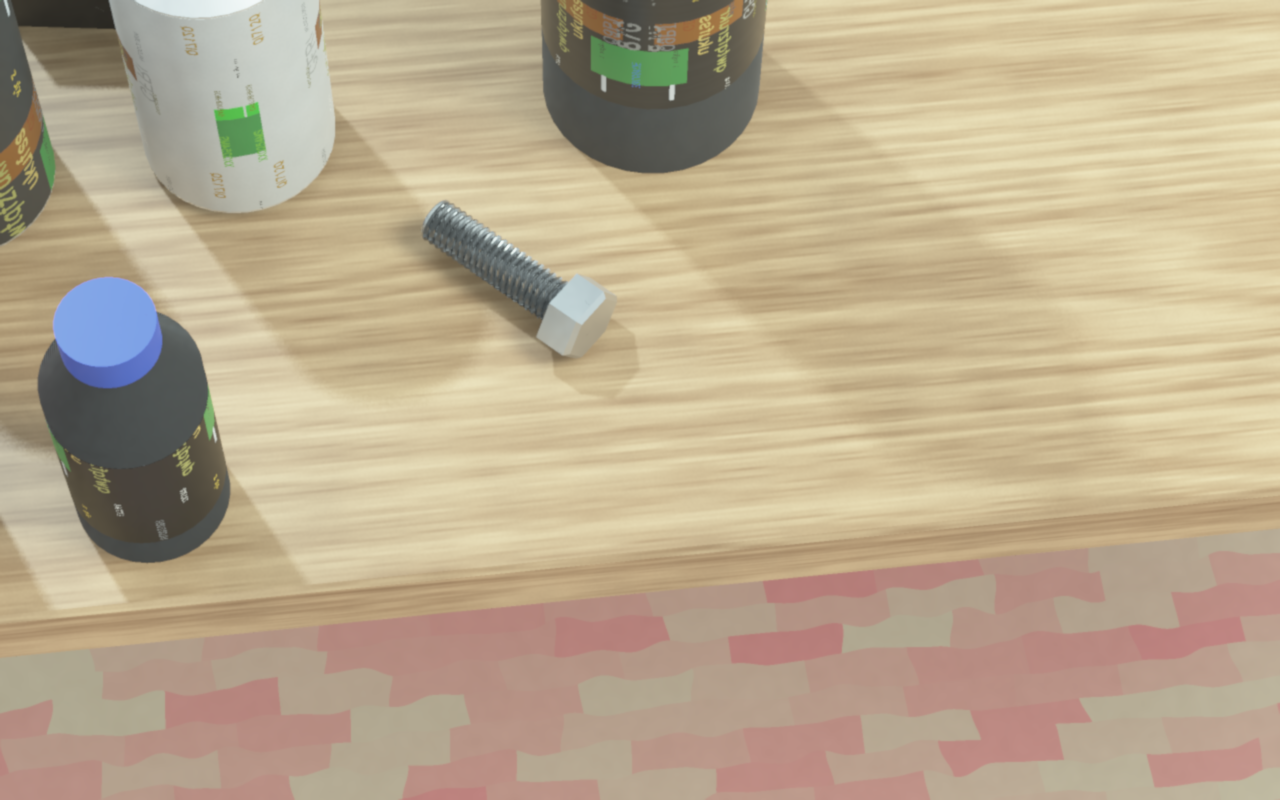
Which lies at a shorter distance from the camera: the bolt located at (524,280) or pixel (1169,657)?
The bolt located at (524,280).
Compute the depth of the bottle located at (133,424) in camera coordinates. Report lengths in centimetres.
90.9cm.
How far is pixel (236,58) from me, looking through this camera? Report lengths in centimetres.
96.1cm.
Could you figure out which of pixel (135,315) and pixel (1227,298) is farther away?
Pixel (1227,298).
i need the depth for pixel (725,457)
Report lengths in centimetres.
100.3cm.
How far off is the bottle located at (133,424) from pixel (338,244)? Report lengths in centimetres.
15.1cm.
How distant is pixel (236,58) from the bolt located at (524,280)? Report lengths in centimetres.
12.2cm.
